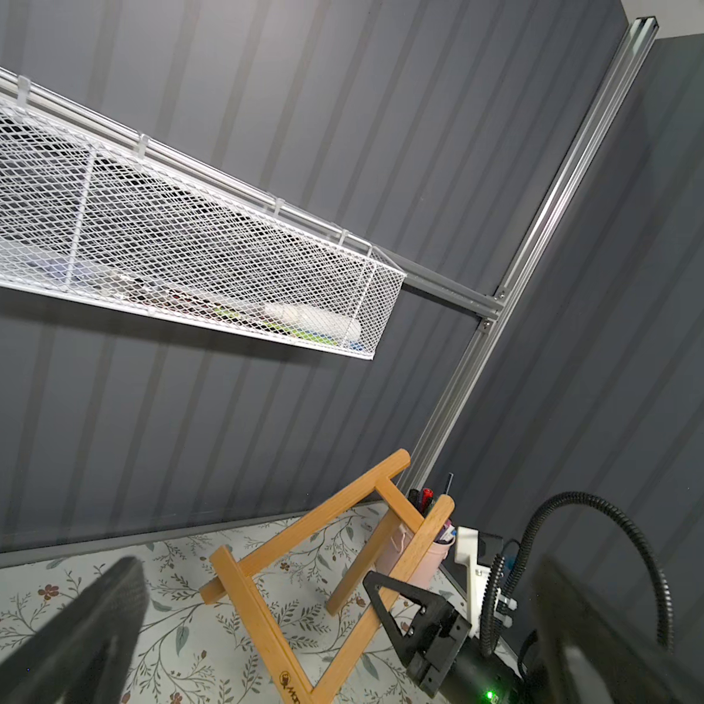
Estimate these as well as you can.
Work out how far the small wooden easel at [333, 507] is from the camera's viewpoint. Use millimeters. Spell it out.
Four hundred forty-one millimetres
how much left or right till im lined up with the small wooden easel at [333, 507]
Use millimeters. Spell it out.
Two millimetres left
